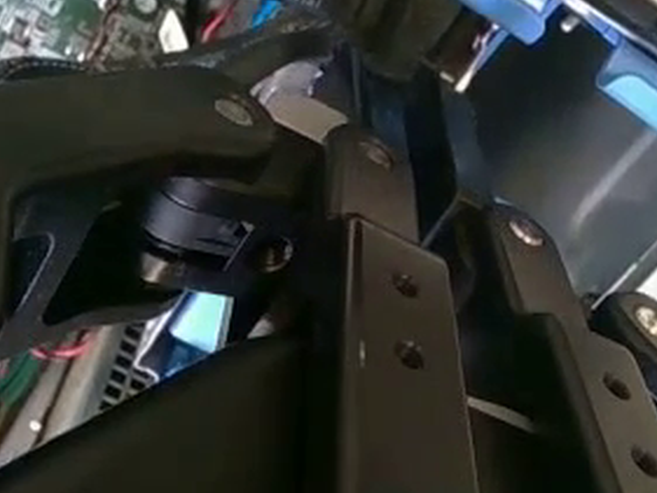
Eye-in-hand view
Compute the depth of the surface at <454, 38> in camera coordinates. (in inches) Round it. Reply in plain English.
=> Around 6 inches.
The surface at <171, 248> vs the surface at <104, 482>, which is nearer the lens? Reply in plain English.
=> The surface at <104, 482> is nearer the lens.
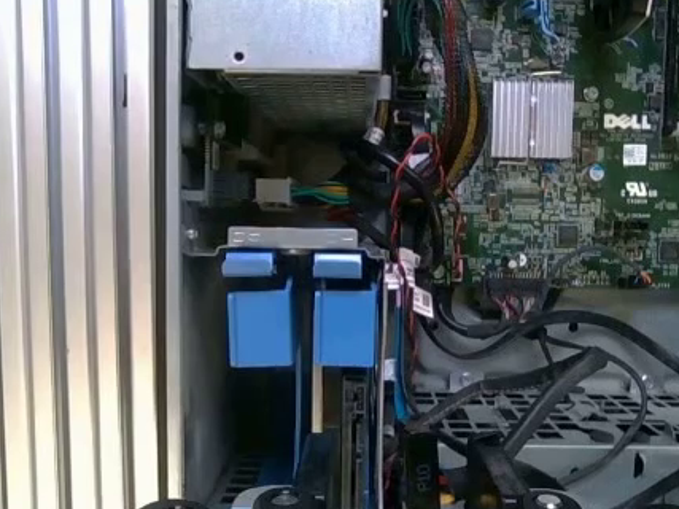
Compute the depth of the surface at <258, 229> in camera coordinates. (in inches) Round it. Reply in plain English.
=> Around 9 inches.
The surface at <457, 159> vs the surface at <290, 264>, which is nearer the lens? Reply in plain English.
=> The surface at <290, 264> is nearer the lens.
